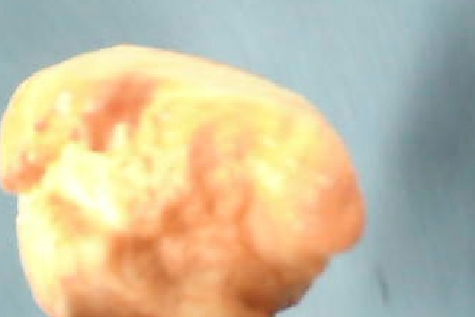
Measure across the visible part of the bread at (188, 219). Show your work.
Physical size ≈ 4.6 cm
Edge pixels: (19, 88), (295, 302)
Size in pixels = √((295 - 19)² + (302 - 88)²) = 349 px
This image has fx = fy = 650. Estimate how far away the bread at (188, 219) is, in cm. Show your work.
Distance = focal length · physical size / size in pixels = 650 · 4.6 / 349 = 8.6 cm
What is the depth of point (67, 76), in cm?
8.8
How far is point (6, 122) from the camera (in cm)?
8.9
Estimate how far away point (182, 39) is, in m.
0.319
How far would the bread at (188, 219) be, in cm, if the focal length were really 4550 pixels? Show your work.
Distance = focal length · physical size / size in pixels = 4550 · 4.6 / 349 = 60.0 cm
